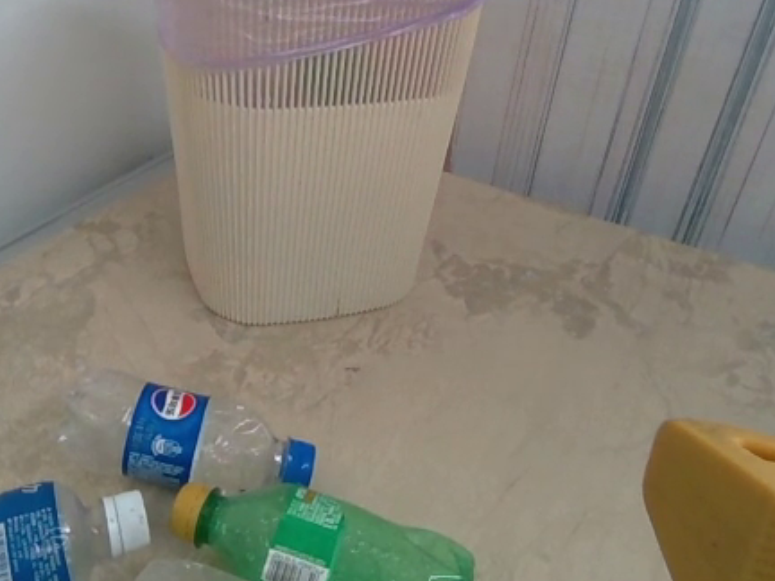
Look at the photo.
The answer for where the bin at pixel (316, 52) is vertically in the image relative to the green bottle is up.
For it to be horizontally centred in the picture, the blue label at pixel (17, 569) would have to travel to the right.
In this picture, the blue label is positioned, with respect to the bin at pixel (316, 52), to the left.
